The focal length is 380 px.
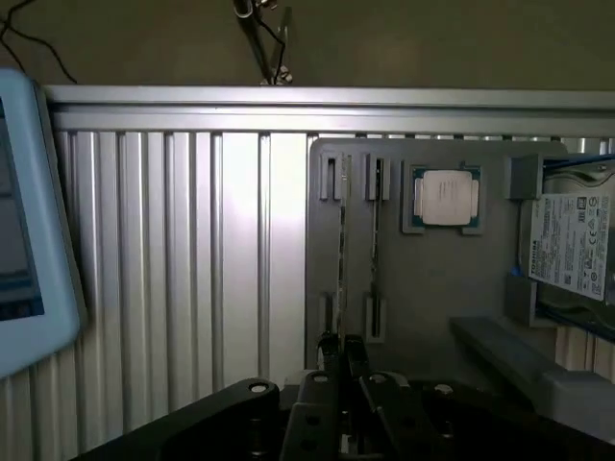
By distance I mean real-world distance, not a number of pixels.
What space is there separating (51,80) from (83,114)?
43.09 inches

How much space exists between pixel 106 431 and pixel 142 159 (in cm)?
23.7

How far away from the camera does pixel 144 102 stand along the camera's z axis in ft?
1.004

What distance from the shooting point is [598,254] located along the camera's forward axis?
0.213m

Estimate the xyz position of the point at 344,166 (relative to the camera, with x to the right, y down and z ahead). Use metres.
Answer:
(0.029, -0.052, 0.289)

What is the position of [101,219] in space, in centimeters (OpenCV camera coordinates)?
(-17.1, -1.3, 31.3)

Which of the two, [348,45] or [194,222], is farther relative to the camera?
[348,45]

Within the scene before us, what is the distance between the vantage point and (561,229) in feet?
0.802

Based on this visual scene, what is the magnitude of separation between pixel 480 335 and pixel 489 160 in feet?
0.448

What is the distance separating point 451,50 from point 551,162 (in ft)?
3.430

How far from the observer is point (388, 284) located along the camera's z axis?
30.6 centimetres

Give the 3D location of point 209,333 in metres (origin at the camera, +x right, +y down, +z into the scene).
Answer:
(-0.083, 0.084, 0.319)

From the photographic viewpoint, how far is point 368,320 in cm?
29.3

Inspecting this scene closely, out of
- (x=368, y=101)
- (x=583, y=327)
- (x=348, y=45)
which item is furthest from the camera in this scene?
(x=348, y=45)

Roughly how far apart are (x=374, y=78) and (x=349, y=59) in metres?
0.095

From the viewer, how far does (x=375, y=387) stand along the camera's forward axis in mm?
104

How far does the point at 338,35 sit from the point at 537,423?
1229mm

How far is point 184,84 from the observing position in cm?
114.8

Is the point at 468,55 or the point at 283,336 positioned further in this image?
the point at 468,55

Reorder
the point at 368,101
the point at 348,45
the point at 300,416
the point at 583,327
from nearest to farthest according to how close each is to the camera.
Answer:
the point at 300,416 < the point at 583,327 < the point at 368,101 < the point at 348,45

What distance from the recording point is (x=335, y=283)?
306 mm

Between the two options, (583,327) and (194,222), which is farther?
(194,222)

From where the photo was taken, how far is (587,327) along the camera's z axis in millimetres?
225
